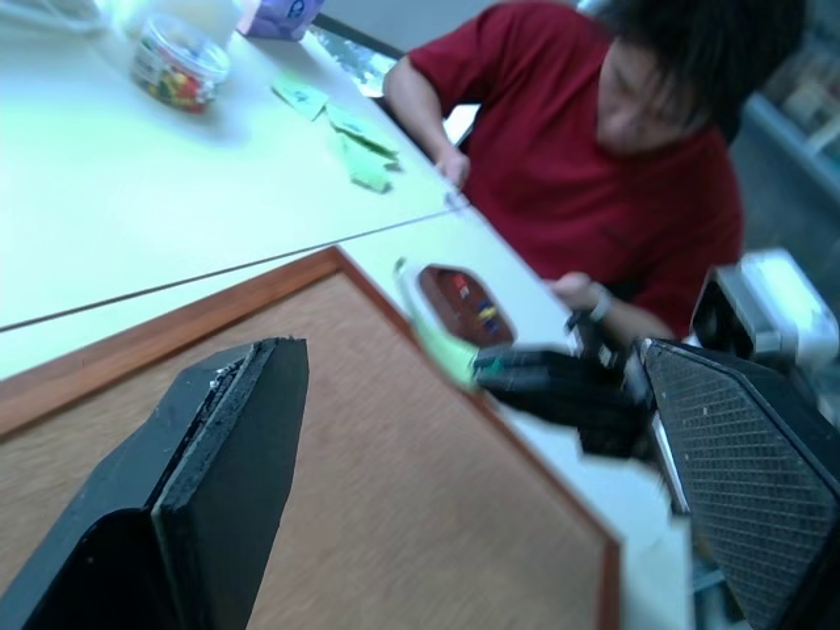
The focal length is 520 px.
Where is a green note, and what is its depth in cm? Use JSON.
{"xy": [307, 99], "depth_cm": 51.9}
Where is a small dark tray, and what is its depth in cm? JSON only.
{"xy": [441, 282], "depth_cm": 44.8}
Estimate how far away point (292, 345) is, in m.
0.10
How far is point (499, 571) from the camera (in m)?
0.28
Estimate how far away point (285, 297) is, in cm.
30.6
